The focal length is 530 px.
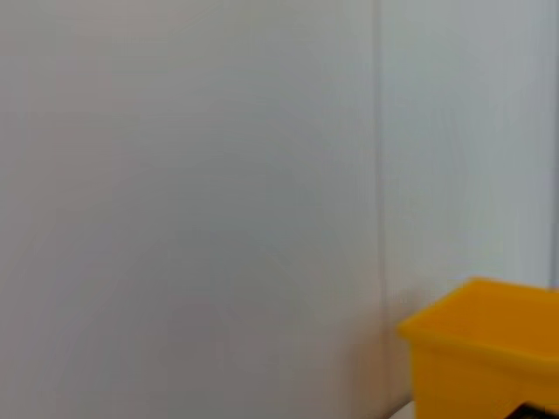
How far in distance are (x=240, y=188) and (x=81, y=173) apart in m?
0.108

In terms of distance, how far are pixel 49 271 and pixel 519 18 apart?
1.796 feet

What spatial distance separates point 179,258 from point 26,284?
0.293 ft

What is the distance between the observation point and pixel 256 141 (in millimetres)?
364

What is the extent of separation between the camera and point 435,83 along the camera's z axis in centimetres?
49.6

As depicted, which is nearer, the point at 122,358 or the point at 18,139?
the point at 18,139

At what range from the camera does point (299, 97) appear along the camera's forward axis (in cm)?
38.7

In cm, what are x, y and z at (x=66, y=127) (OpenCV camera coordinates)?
(-10.8, -4.4, 28.0)

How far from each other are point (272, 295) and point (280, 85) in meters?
0.151

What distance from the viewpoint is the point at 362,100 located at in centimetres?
43.4

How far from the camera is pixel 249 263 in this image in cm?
37.0

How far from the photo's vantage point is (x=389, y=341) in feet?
1.597

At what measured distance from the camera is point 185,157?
329 millimetres

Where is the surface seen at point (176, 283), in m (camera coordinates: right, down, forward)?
(-0.060, 0.045, 0.333)

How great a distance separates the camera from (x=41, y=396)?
0.931 feet

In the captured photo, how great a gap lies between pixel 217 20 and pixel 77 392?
0.770 ft

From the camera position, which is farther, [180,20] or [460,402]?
[460,402]

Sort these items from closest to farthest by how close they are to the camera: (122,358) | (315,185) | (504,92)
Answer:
(122,358), (315,185), (504,92)

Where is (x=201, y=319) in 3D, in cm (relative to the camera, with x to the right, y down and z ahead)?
(-4.7, 7.1, 34.8)

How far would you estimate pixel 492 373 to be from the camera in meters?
0.389

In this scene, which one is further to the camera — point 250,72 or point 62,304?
point 250,72

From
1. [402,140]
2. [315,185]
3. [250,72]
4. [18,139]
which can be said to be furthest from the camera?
[402,140]

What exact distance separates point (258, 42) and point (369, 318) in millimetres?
251
